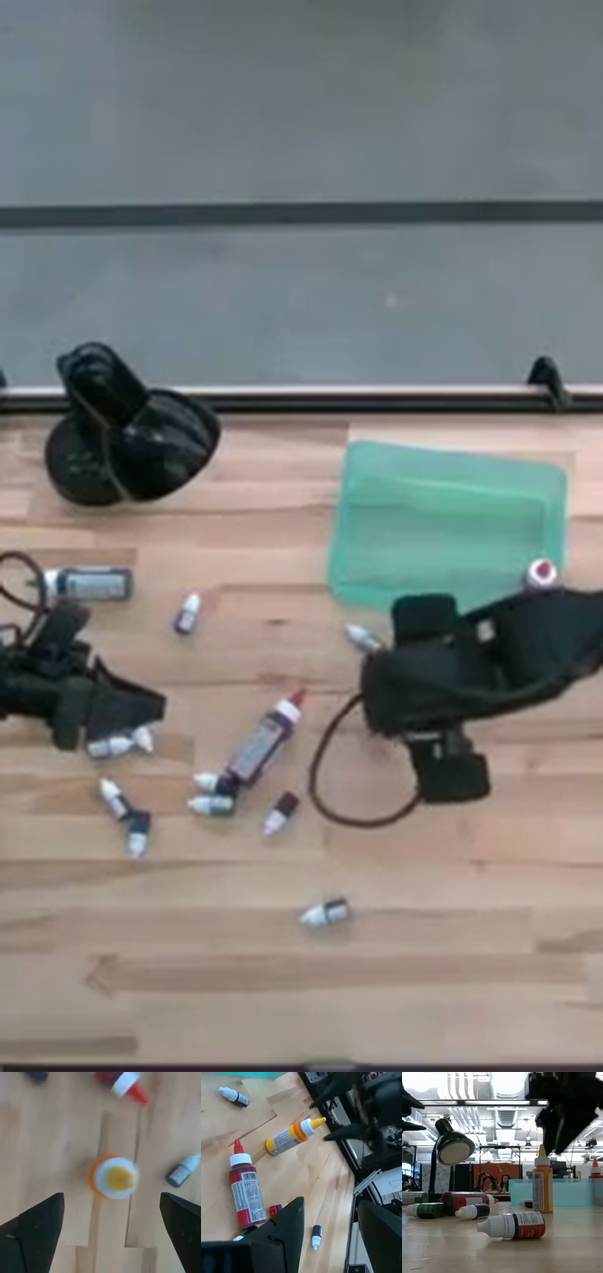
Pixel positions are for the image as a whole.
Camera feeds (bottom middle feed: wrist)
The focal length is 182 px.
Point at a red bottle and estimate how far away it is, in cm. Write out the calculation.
Location: (244, 1192)
Edges: (230, 1186), (258, 1180)
Apparent size = √((258 - 230)² + (1186 - 1180)²) = 29 px
Real size ≈ 3.4 cm
Distance from the camera = focal length × real size / apparent size = 182 × 3.4 / 29 = 21.3 cm
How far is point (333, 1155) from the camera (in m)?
0.601
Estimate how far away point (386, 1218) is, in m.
0.080
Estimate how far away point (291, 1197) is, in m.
0.339
